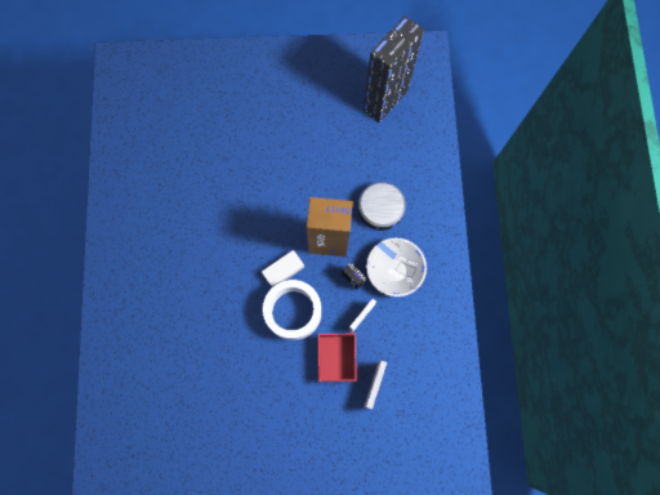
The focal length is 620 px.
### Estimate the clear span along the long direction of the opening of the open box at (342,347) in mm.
75 millimetres

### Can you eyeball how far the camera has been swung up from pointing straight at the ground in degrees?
14 deg

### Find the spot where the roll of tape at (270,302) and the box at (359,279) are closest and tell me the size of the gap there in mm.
60 millimetres

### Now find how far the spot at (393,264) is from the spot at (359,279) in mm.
88 millimetres

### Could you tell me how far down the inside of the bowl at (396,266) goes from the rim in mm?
30 millimetres

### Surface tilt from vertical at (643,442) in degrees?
0 deg

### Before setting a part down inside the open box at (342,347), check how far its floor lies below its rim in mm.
34 millimetres

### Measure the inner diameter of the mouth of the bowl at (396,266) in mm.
99 millimetres

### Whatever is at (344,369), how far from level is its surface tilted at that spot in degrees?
0 deg

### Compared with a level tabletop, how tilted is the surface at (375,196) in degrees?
0 deg

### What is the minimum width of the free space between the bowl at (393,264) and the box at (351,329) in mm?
21 millimetres

